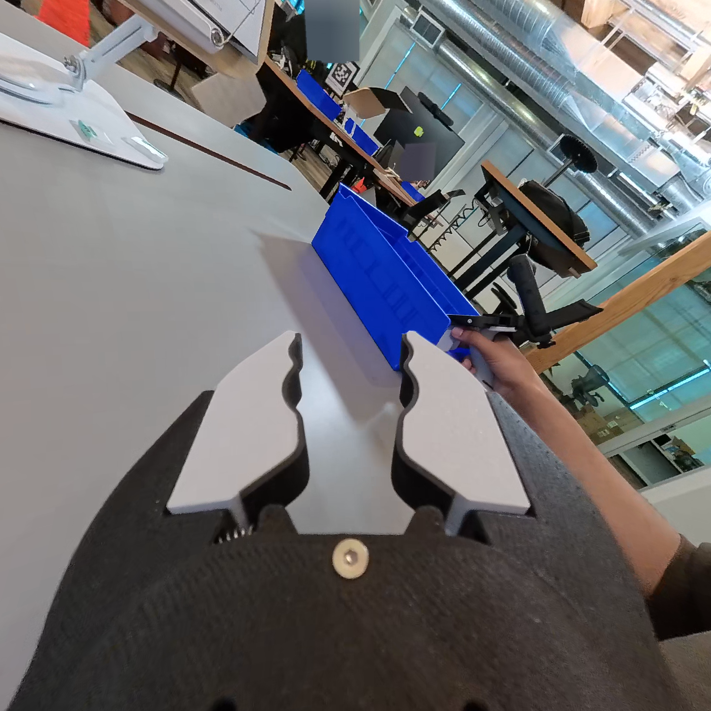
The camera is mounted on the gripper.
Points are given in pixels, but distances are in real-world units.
A straight line from pixel (696, 500) to pixel (434, 333) would be 307 centimeters long.
In camera coordinates, pixel (434, 333) has a depth of 35 centimeters.
For pixel (204, 207) versus pixel (696, 500), the deeper object is pixel (696, 500).
